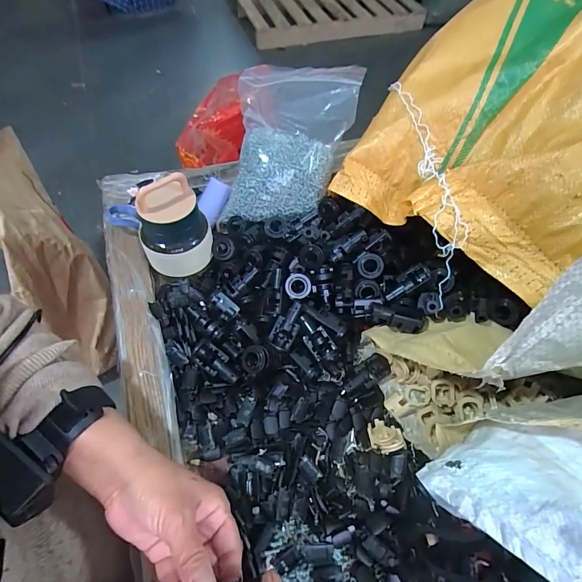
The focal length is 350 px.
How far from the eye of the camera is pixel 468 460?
27.1cm

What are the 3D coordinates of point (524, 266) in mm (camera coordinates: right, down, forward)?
(235, -25, 351)

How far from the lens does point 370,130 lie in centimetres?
41.7

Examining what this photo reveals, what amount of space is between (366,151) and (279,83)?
12.6cm

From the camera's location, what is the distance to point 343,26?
2325 millimetres

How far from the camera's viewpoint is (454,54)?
1.275 feet

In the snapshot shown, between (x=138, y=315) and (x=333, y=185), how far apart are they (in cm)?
27.6

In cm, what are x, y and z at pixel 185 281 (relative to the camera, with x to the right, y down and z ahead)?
(-12.6, -1.1, 41.5)

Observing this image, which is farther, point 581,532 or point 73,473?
point 73,473

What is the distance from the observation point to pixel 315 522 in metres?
0.296

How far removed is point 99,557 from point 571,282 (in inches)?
16.88

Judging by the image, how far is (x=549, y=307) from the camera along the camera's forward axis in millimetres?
249

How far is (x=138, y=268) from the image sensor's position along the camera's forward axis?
0.428 meters

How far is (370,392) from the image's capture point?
0.359 m

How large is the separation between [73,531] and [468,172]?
50.0 centimetres

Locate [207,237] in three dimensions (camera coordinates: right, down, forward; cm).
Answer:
(-9.6, -6.1, 40.0)

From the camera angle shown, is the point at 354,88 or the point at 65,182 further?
the point at 65,182

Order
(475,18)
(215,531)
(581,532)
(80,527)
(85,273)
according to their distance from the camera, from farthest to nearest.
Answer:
(85,273) > (475,18) > (80,527) > (215,531) > (581,532)

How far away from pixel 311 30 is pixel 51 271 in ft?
7.892

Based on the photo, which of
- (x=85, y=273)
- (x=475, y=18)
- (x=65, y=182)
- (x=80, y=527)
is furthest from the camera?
(x=65, y=182)

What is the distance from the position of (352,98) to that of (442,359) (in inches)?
13.13

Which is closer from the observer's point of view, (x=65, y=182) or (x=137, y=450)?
(x=137, y=450)

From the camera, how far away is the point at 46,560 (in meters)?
0.275
